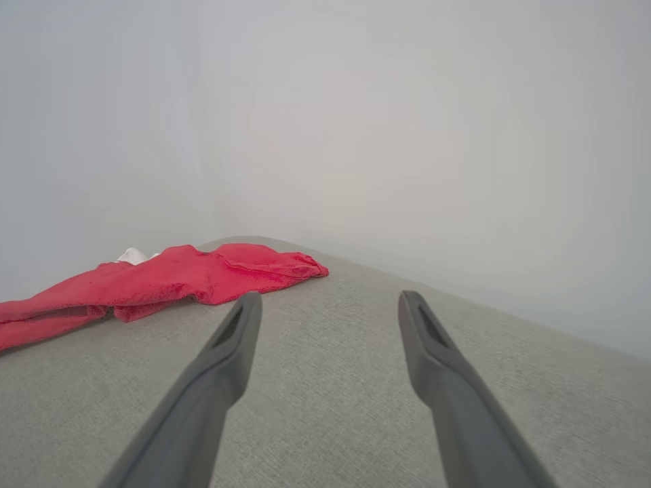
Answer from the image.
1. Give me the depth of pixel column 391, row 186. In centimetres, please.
58.4 centimeters
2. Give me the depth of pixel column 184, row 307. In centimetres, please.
41.1 centimeters
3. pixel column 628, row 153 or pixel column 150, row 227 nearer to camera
Pixel column 628, row 153
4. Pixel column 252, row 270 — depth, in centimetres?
43.5 centimeters
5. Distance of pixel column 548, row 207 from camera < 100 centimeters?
Yes
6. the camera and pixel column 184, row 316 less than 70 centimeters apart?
Yes
